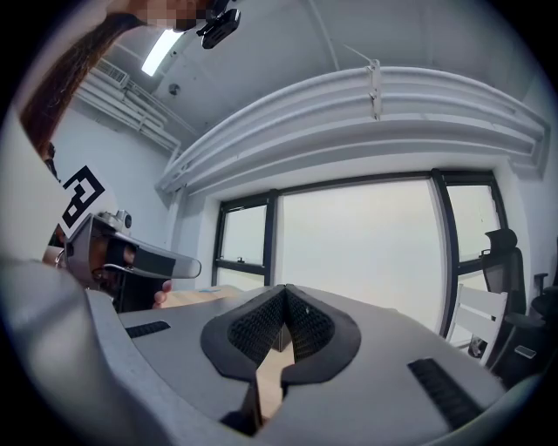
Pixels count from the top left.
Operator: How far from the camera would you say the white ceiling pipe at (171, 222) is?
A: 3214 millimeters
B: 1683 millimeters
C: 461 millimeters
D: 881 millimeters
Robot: B
